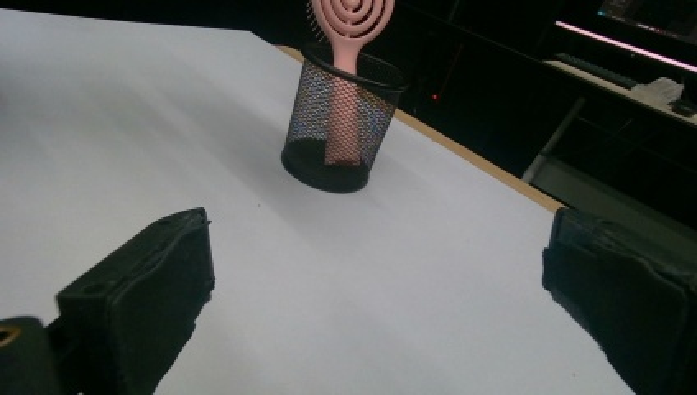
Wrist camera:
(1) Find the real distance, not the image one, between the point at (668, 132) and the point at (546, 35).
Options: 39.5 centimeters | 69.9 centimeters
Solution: 69.9 centimeters
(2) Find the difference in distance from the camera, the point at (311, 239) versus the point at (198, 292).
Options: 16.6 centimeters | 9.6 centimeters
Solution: 16.6 centimeters
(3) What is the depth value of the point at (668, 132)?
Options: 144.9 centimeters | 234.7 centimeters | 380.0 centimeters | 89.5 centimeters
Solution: 89.5 centimeters
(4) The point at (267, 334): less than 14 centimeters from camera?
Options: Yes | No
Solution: No
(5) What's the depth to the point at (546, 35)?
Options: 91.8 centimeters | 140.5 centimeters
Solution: 140.5 centimeters
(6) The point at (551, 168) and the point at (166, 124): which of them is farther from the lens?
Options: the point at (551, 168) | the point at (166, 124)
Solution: the point at (551, 168)
